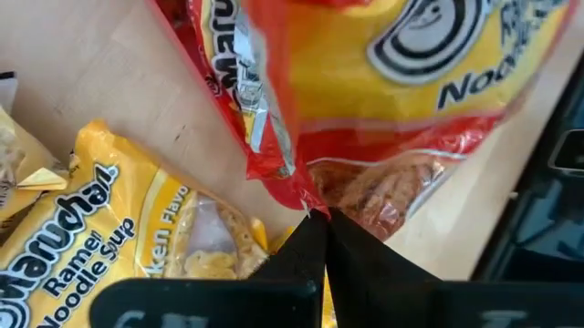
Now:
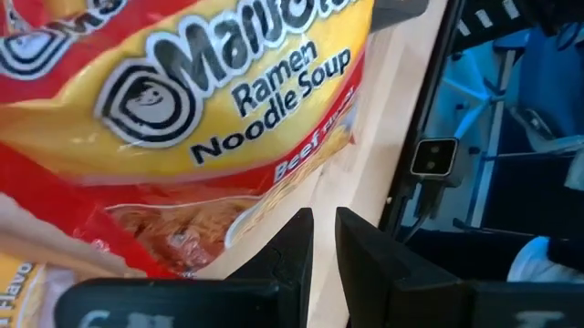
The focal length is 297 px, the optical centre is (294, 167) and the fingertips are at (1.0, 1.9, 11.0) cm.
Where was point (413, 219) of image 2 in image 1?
[546, 221]
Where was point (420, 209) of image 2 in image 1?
[558, 211]
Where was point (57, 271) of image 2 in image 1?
[204, 199]
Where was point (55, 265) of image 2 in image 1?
[203, 194]
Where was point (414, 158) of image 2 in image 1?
[557, 150]
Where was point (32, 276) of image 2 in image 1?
[187, 198]
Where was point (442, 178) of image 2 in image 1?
out of view
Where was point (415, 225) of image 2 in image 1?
[548, 229]
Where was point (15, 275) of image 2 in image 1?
[176, 194]
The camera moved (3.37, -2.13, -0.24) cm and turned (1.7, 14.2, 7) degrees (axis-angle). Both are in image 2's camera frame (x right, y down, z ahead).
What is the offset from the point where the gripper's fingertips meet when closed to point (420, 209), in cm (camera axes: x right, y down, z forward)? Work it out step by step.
Same point in image 1: (558, 211)
Lens distortion: small, but the point shifts too little to triangulate reliably
Depth ≈ 30.9 cm
Right of the camera = (x - centre x) · depth / focal length = (420 - 294) · 30.9 / 297 = 13.1 cm
Down from the camera = (y - centre y) · depth / focal length = (209 - 167) · 30.9 / 297 = 4.4 cm
From the fingertips = (right, down, depth) - fingertips = (13.1, 4.4, 30.9) - (1.0, 1.9, 11.0) = (12.1, 2.5, 19.9) cm
Would the fingertips close on that exact spot? no
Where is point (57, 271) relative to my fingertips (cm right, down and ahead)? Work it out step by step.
Same point in image 1: (204, 199)
Lens distortion: small
With the camera's turn undone = (204, 199) rotated by (-1.7, -14.2, -7) degrees = (121, 229)
Shift in x = 121 - 57 = 64 px
Pixels from centre = 121 - 294 = -173 px
Depth = (focal length · move right - pixels from centre · move ahead) / shift = (297 · 3.37 - (-173) · (-0.24)) / 64 = (1000.89 - 41.52) / 64 = 959.37 / 64 = 15.0 cm
Right of the camera ≈ -12.2 cm
Down from the camera ≈ 5.3 cm
From the fingertips = (right, down, depth) - fingertips = (-12.2, 5.3, 15.0) - (1.0, 1.9, 11.0) = (-13.2, 3.4, 4.0) cm
Would the fingertips close on that exact spot? no
